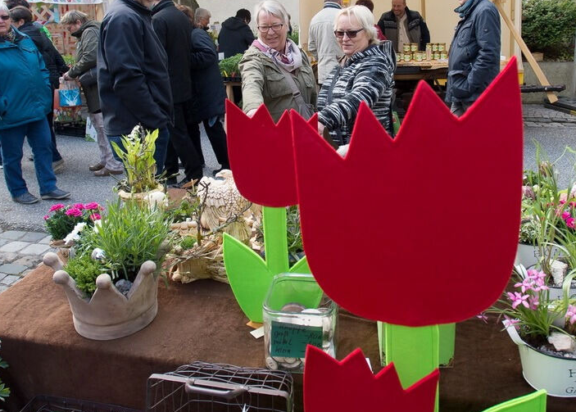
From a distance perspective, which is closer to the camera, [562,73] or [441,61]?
[441,61]

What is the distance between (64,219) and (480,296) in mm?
2049

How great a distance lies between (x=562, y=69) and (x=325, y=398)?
37.3ft

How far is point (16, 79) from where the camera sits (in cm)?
465

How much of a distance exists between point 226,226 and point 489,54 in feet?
10.3

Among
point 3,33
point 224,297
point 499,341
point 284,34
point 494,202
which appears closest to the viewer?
point 494,202

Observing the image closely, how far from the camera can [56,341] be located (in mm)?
1969

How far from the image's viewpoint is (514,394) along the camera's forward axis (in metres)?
1.60

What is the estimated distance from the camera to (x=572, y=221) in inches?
77.9

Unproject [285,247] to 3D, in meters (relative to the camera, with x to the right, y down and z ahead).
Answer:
(-0.01, 0.14, 2.02)

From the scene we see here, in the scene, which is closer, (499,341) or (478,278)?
(478,278)

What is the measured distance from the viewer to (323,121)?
9.28 ft

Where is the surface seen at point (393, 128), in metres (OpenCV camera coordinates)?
(0.58, -0.43, 3.31)

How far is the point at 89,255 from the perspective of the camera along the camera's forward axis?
6.62 ft

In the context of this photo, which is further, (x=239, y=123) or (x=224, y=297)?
(x=224, y=297)

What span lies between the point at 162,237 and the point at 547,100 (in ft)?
31.4

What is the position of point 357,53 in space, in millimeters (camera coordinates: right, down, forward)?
(333, -732, 2885)

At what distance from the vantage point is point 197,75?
201 inches

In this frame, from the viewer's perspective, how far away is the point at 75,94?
8043mm

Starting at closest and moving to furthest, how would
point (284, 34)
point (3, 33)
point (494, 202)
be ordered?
point (494, 202), point (284, 34), point (3, 33)

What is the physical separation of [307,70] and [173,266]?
1907 millimetres

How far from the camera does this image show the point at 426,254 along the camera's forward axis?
109cm

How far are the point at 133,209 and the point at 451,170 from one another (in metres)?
1.35
